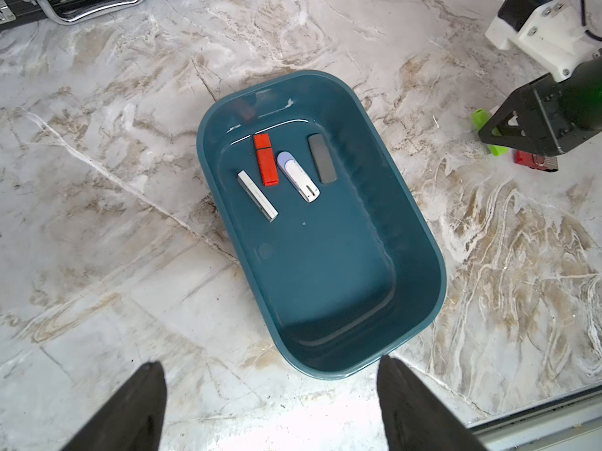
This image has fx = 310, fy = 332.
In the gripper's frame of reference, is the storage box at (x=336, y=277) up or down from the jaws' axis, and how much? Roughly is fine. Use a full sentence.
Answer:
Move 12 centimeters down.
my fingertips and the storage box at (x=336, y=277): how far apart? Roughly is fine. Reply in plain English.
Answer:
Distance from the fingertips to the storage box at (x=336, y=277): 23 centimeters.
